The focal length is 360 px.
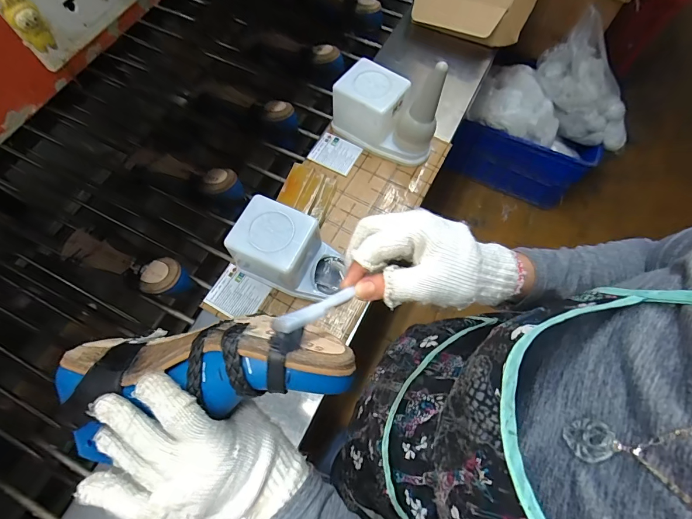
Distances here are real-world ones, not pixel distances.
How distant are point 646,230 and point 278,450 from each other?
7.663 feet

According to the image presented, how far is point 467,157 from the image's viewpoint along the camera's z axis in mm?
1549

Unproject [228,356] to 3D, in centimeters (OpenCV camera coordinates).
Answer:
(-7.6, 6.3, 23.3)

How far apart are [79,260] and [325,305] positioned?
547mm

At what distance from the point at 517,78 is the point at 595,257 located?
1.245m

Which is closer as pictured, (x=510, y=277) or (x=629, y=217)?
(x=510, y=277)

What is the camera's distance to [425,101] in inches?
23.30

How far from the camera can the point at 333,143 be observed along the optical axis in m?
0.715

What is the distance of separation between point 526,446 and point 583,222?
1763mm

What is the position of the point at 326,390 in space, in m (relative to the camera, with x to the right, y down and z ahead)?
(-0.013, 0.086, 0.237)

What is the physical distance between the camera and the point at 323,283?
0.572 metres

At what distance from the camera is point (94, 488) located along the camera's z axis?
0.250 meters

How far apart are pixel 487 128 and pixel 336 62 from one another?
802 mm

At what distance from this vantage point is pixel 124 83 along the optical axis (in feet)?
3.100

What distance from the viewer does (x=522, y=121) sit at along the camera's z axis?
131.7cm

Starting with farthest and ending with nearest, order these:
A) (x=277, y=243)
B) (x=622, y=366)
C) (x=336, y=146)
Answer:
1. (x=336, y=146)
2. (x=277, y=243)
3. (x=622, y=366)

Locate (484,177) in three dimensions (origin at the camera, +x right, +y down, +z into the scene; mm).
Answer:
(623, -367, 1627)

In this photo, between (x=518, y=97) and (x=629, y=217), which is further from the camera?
(x=629, y=217)

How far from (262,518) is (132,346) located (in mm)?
168

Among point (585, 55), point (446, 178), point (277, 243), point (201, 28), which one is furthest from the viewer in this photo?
point (446, 178)

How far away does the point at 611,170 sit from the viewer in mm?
1705

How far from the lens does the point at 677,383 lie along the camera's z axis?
16.5cm

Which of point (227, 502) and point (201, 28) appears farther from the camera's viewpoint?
point (201, 28)
